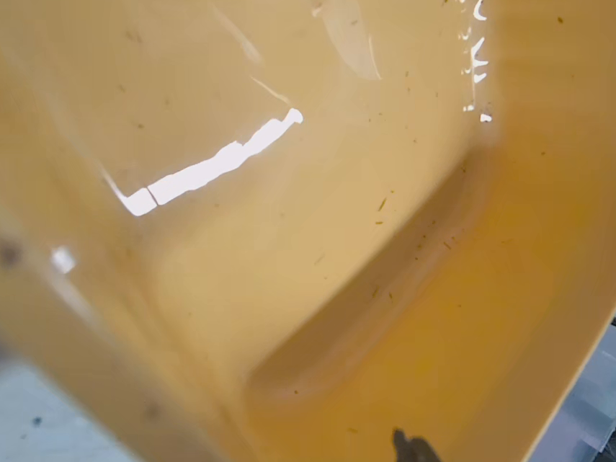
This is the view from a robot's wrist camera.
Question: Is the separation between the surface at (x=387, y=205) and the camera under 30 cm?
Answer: Yes.

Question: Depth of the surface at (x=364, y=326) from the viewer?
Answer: 16.6 cm.

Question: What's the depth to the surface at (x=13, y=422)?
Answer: 10.3 cm.

